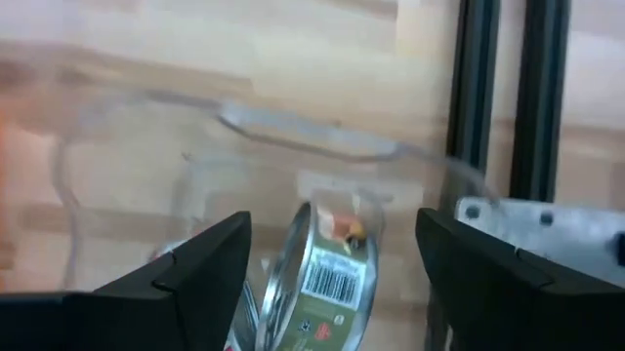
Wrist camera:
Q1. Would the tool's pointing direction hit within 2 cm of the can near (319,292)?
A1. No.

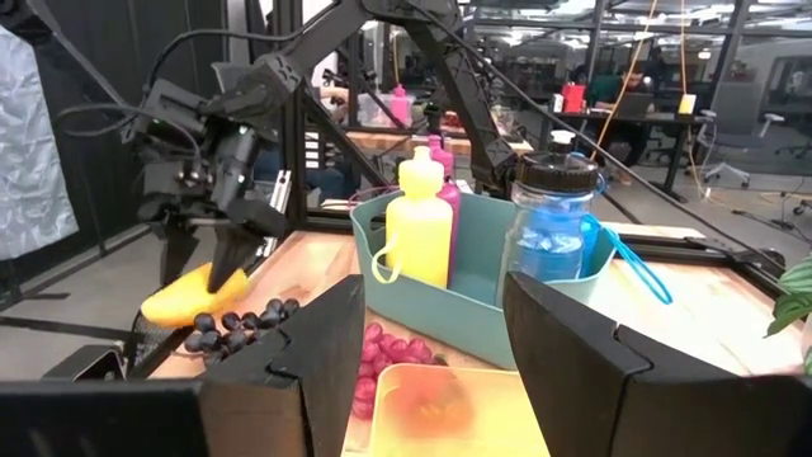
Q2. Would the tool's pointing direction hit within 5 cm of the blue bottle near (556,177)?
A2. No.

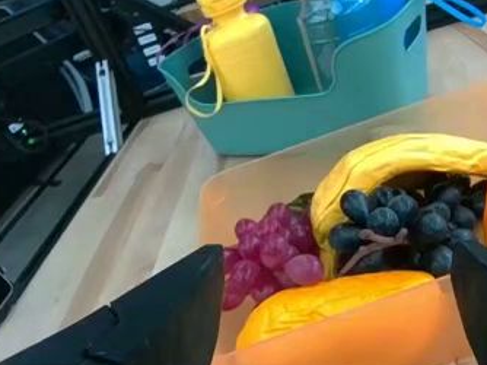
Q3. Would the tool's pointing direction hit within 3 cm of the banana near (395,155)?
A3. No.

